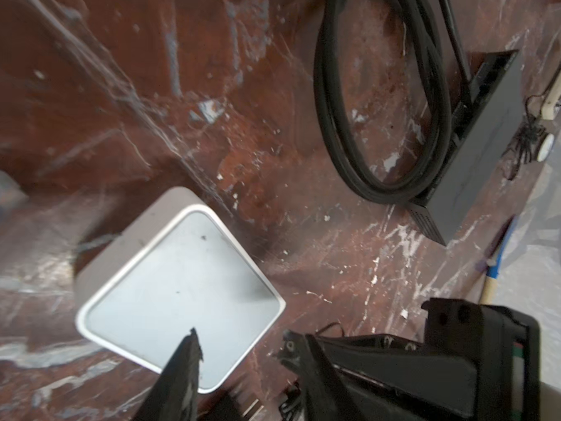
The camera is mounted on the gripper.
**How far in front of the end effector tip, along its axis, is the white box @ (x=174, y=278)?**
3.7 cm

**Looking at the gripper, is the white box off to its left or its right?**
Left

